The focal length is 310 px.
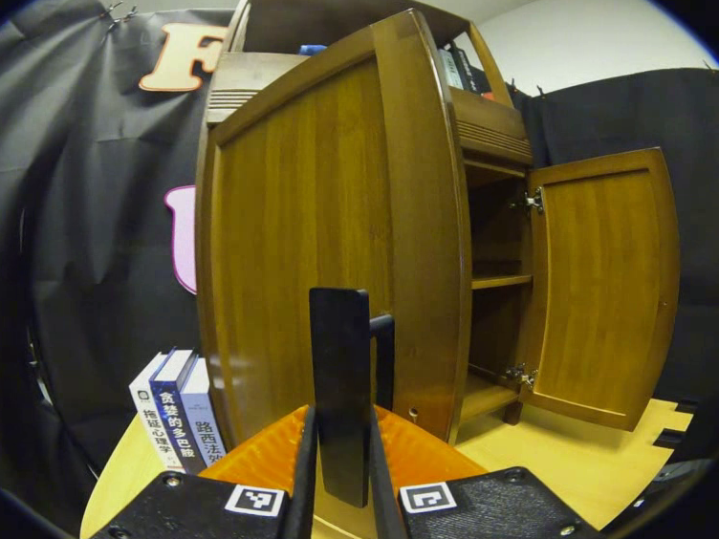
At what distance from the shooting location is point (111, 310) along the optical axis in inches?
19.26

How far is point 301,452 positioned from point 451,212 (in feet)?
0.40

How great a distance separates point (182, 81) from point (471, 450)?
116.6 centimetres

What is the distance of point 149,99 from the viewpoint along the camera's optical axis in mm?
504

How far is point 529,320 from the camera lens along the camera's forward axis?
51.3 cm

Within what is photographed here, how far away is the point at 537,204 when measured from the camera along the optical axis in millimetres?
466

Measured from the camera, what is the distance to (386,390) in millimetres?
141

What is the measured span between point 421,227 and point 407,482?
0.11m

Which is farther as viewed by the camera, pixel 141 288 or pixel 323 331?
pixel 141 288

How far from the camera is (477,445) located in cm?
48.7

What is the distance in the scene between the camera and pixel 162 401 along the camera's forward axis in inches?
11.08

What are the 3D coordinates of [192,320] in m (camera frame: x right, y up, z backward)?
(-0.371, -0.132, -0.603)

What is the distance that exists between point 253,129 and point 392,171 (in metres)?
0.17

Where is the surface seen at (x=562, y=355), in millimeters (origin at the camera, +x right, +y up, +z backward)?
(367, -172, -441)

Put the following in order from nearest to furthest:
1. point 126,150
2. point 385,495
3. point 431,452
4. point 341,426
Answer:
point 385,495 → point 431,452 → point 341,426 → point 126,150

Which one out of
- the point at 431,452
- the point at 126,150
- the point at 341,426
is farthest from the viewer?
the point at 126,150

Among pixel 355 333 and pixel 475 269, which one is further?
pixel 475 269

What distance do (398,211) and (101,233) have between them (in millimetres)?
650

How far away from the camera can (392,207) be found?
141 millimetres

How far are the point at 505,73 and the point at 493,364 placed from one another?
172.8 centimetres

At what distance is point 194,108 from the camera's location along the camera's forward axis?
57.8cm

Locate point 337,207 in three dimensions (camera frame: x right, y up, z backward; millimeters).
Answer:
(-12, 40, -169)

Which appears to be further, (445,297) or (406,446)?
(445,297)
